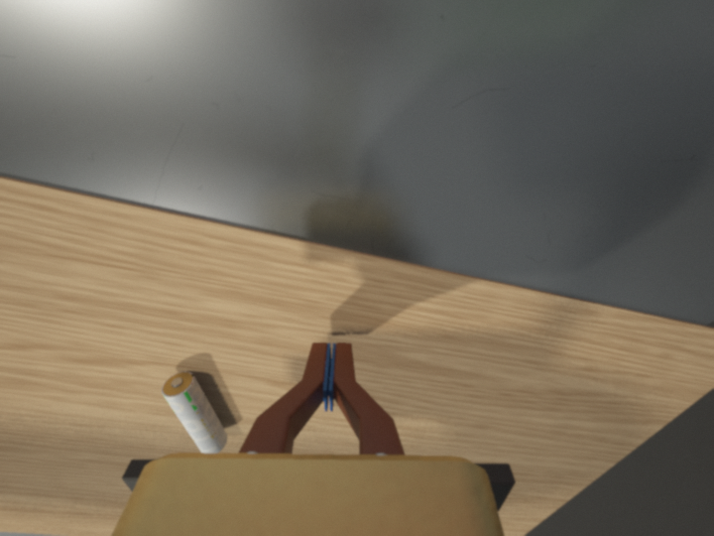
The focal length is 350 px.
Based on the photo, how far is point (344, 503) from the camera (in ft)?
0.256

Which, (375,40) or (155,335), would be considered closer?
(375,40)

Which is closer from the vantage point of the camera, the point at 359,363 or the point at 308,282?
the point at 308,282

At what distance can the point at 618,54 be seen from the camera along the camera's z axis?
100 millimetres

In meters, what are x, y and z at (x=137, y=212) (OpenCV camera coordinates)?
(-0.076, -0.019, 0.120)

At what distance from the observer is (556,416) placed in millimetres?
197

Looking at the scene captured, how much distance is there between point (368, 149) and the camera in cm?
11.2

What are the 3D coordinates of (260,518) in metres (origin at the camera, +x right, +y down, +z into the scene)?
(-0.021, 0.054, 0.075)

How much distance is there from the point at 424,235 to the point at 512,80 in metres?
0.055

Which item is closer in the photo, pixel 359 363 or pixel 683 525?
pixel 359 363

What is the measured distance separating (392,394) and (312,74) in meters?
0.149

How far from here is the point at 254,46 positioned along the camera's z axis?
0.314 ft

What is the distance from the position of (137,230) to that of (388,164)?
9.2 cm

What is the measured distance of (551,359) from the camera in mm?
170

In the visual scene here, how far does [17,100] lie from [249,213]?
71mm

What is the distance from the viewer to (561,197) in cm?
12.4

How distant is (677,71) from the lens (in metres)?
0.103
